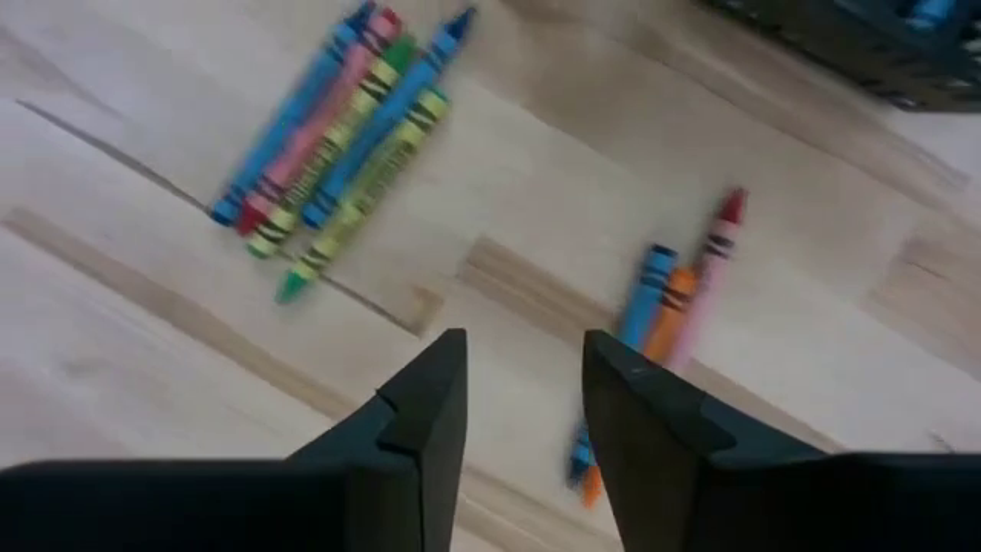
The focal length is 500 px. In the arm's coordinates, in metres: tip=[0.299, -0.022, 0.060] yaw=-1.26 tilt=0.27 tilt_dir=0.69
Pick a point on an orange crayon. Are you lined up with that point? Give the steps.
Orange crayon: pixel (682, 282)
Going straight down, the gripper lands at: (537, 305)
Offset right in the image ≈ 0.048 m
Offset up in the image ≈ 0.009 m
Image right, in the arm's axes = (cos(yaw), sin(yaw)) = (cos(-1.26), sin(-1.26)) = (0.306, -0.952)
Image up, in the arm's axes = (-sin(yaw), cos(yaw)) = (0.952, 0.306)
Move = offset right · image right + offset up · image up = 0.048 · (0.306, -0.952) + 0.009 · (0.952, 0.306) = (0.023, -0.043) m
Goal = tip + move = (0.299, -0.022) + (0.023, -0.043) = (0.322, -0.065) m
Distance to move = √(0.023² + (-0.043)²) = 0.049 m
Lined up (within 0.02 m)? 0.049 ≥ 0.02, so no
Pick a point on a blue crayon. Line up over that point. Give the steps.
Blue crayon: pixel (314, 83)
Going straight down, the gripper lands at: (537, 305)
Offset right in the image ≈ -0.075 m
Offset up in the image ≈ 0.075 m
Image right, in the arm's axes = (cos(yaw), sin(yaw)) = (cos(-1.26), sin(-1.26)) = (0.306, -0.952)
Image up, in the arm's axes = (-sin(yaw), cos(yaw)) = (0.952, 0.306)
Move = offset right · image right + offset up · image up = -0.075 · (0.306, -0.952) + 0.075 · (0.952, 0.306) = (0.048, 0.094) m
Goal = tip + move = (0.299, -0.022) + (0.048, 0.094) = (0.347, 0.072) m
Distance to move = √(0.048² + 0.094²) = 0.106 m
Lined up before the move (within 0.02 m)? 0.106 ≥ 0.02, so no
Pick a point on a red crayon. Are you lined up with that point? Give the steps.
Red crayon: pixel (724, 232)
Going straight down, the gripper lands at: (537, 305)
Offset right in the image ≈ 0.062 m
Offset up in the image ≈ 0.025 m
Image right, in the arm's axes = (cos(yaw), sin(yaw)) = (cos(-1.26), sin(-1.26)) = (0.306, -0.952)
Image up, in the arm's axes = (-sin(yaw), cos(yaw)) = (0.952, 0.306)
Move = offset right · image right + offset up · image up = 0.062 · (0.306, -0.952) + 0.025 · (0.952, 0.306) = (0.043, -0.051) m
Goal = tip + move = (0.299, -0.022) + (0.043, -0.051) = (0.342, -0.073) m
Distance to move = √(0.043² + (-0.051)²) = 0.067 m
Lined up (within 0.02 m)? 0.067 ≥ 0.02, so no
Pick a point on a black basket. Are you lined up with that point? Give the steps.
Black basket: pixel (900, 45)
Going straight down, the gripper lands at: (537, 305)
Offset right in the image ≈ 0.087 m
Offset up in the image ≈ 0.072 m
Image right, in the arm's axes = (cos(yaw), sin(yaw)) = (cos(-1.26), sin(-1.26)) = (0.306, -0.952)
Image up, in the arm's axes = (-sin(yaw), cos(yaw)) = (0.952, 0.306)
Move = offset right · image right + offset up · image up = 0.087 · (0.306, -0.952) + 0.072 · (0.952, 0.306) = (0.095, -0.061) m
Goal = tip + move = (0.299, -0.022) + (0.095, -0.061) = (0.394, -0.083) m
Distance to move = √(0.095² + (-0.061)²) = 0.113 m
Lined up (within 0.02 m)? 0.113 ≥ 0.02, so no
